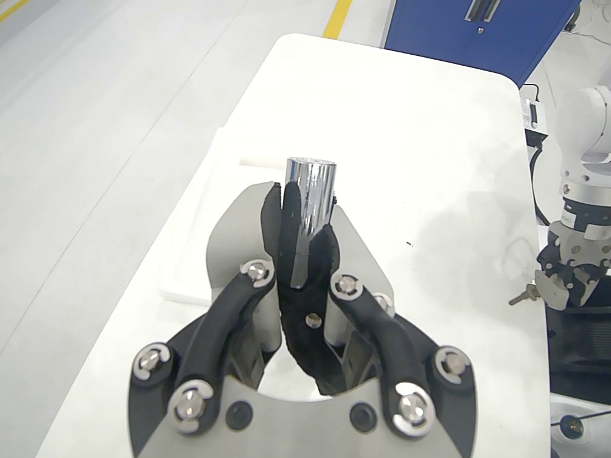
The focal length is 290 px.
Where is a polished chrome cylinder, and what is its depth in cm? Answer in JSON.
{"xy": [313, 176], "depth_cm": 11.7}
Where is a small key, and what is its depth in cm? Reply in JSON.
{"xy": [529, 294], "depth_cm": 42.4}
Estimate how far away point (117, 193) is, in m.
1.227
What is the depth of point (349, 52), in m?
0.723
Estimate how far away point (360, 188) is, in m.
0.518
